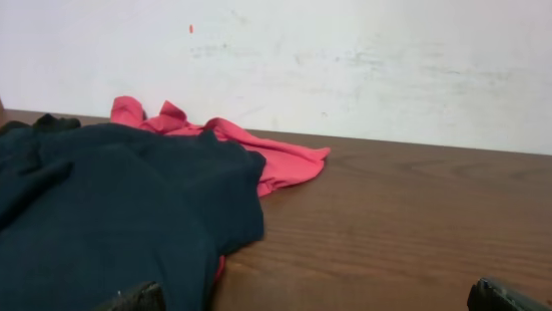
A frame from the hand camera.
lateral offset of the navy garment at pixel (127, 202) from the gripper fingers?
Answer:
17.0 centimeters left
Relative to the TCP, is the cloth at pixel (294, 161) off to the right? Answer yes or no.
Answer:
no
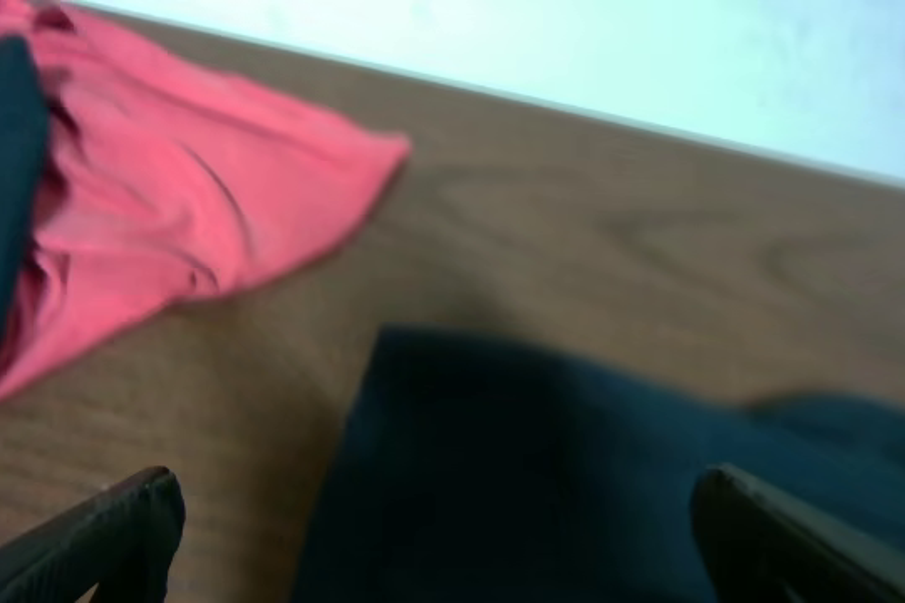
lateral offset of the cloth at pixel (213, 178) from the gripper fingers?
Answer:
11.1 centimeters left
